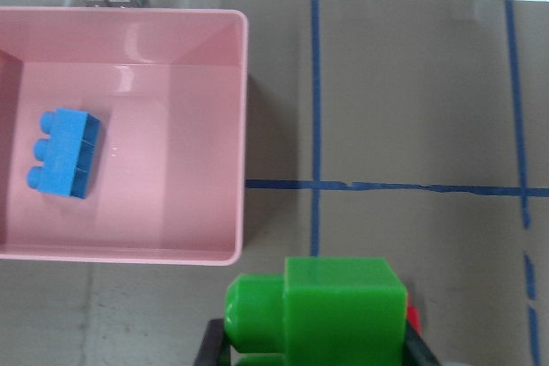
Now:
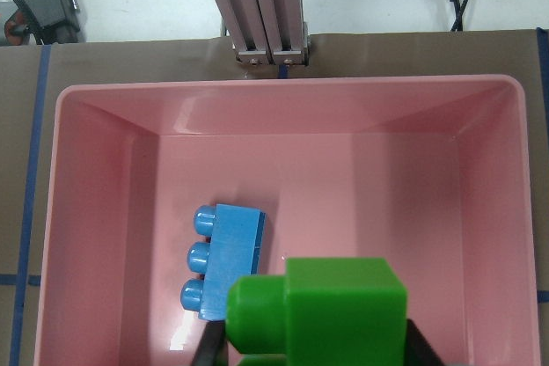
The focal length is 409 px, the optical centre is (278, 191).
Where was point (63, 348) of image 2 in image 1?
out of view
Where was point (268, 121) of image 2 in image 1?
[100, 49]
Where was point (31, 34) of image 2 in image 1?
out of view
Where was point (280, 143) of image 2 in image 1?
[116, 71]
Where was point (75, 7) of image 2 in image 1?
out of view
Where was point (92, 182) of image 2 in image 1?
out of view
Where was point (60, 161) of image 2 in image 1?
out of view
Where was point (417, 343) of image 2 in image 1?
on the gripper
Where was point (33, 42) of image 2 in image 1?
out of view
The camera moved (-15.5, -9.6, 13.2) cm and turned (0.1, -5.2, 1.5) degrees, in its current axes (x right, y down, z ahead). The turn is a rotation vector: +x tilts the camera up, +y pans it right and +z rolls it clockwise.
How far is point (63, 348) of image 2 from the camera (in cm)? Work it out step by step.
Same point in image 1: out of view, so can't triangulate
Depth ≈ 29.4 cm
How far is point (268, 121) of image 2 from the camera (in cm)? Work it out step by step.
Same point in image 1: (100, 49)
Lens distortion: small
Corrected for the turn = (100, 49) rotated by (-0.1, 5.2, -1.5) degrees = (139, 59)
Parallax in x = 139 − 268 = -129 px
Pixels from centre = 139 − 278 = -139 px
Depth = (focal length × move right − pixels from centre × move ahead) ÷ parallax = (409 × (-15.5) − (-139) × 13.2) ÷ (-129) = (-6339.5 − (-1834.8)) ÷ (-129) = -4504.7 ÷ (-129) = 34.9 cm
